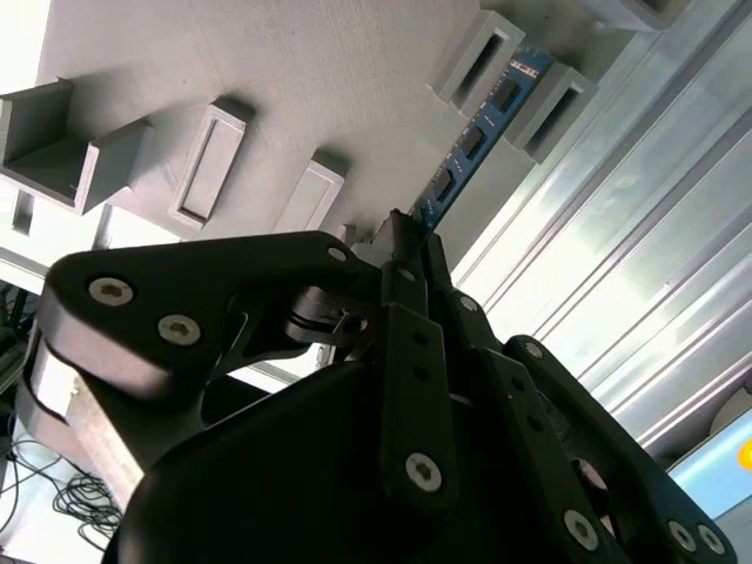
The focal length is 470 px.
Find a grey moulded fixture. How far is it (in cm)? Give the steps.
Pixel: (220, 134)
Opposite edges: (185, 222), (234, 101)
Size in the image = √((234 − 185)² + (222 − 101)²) = 131 px
Actual size ≈ 6.0 cm
Distance from the camera = focal length × actual size ÷ size in the image = 470 × 6.0 ÷ 131 = 21.5 cm
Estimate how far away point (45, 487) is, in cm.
150.2
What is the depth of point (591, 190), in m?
0.22
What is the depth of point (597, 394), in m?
0.29
